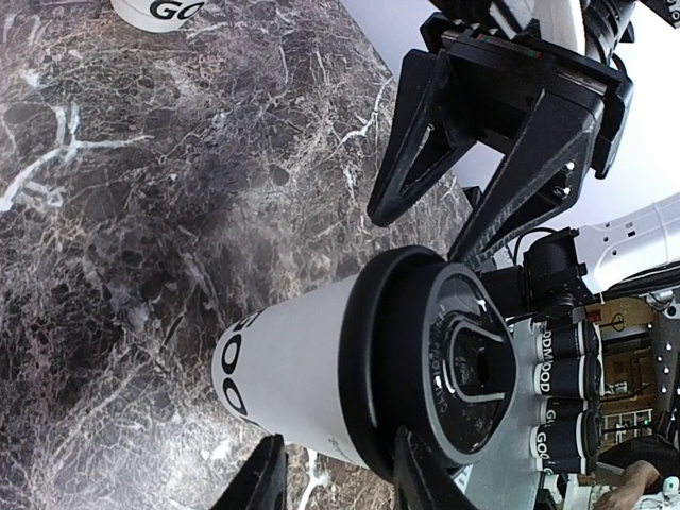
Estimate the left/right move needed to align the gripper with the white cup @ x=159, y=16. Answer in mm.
108 mm left
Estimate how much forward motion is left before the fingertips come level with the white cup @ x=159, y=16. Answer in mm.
153 mm
